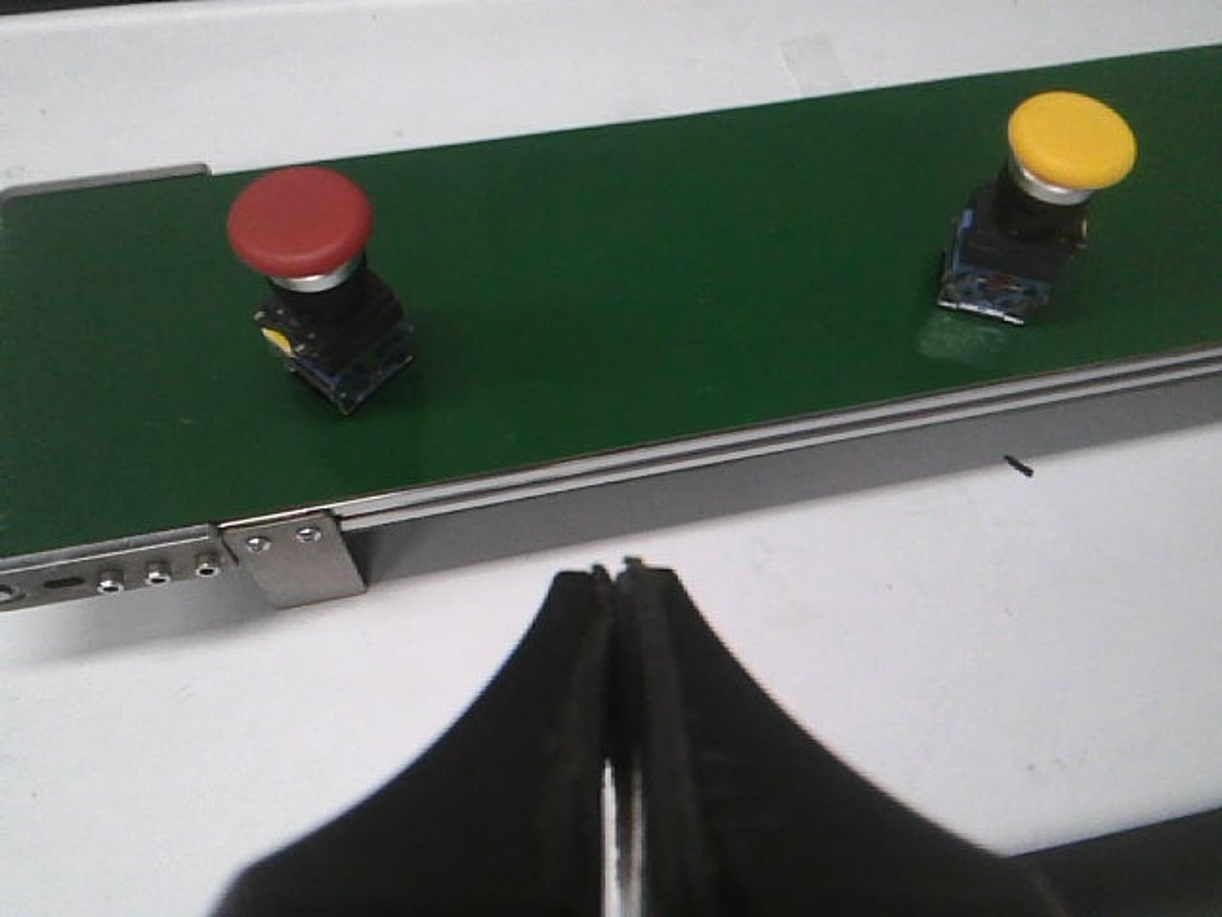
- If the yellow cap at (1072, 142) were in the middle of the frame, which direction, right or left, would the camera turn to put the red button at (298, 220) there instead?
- Left.
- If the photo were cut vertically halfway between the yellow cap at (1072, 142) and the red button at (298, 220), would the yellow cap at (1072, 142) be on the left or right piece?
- Right.
